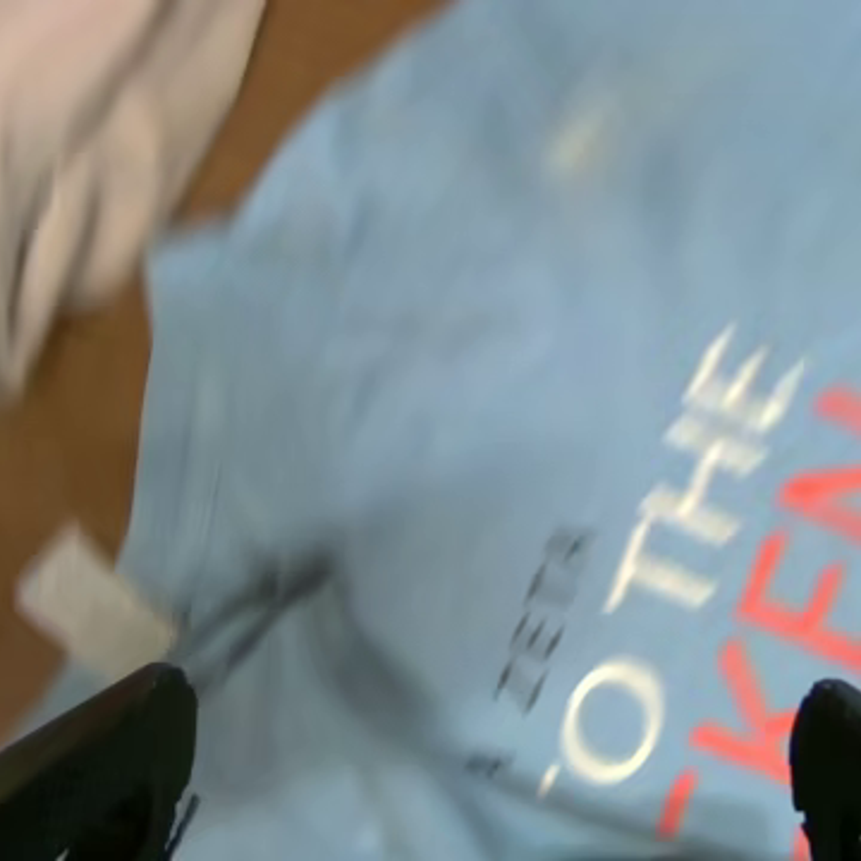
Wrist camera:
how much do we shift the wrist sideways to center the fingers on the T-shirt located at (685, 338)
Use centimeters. right: 6.2
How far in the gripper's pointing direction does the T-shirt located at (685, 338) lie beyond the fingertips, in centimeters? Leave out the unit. 17.7
